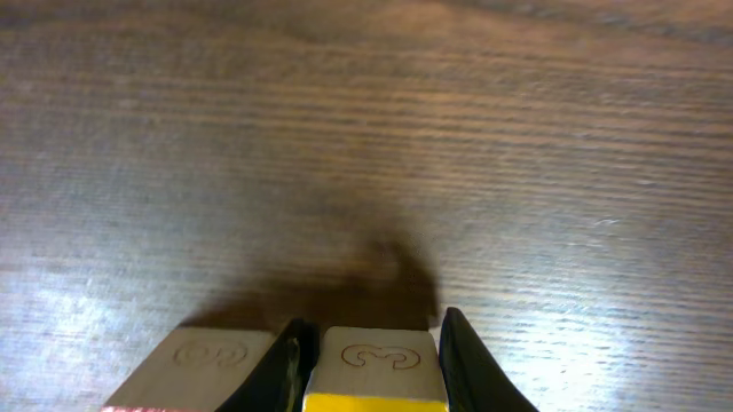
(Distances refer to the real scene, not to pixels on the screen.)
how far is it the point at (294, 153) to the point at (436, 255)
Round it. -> 2 inches.
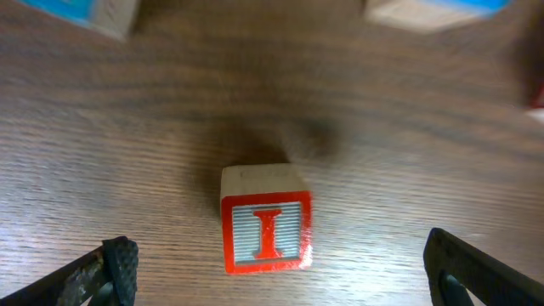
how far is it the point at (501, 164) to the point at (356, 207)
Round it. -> 3 inches.
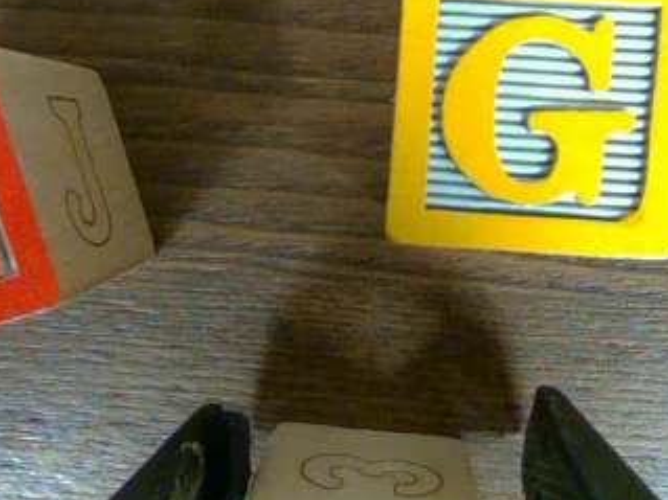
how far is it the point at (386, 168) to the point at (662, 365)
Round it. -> 2 inches.
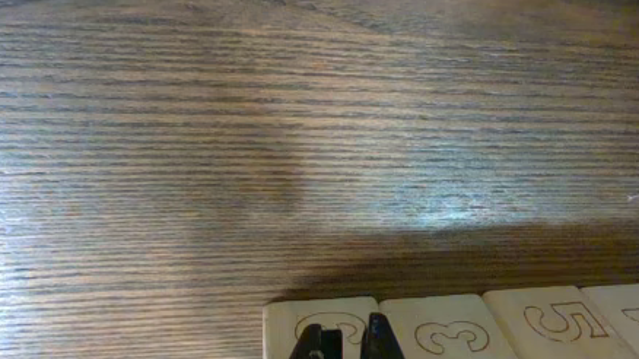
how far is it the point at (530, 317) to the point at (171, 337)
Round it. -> 4 inches.
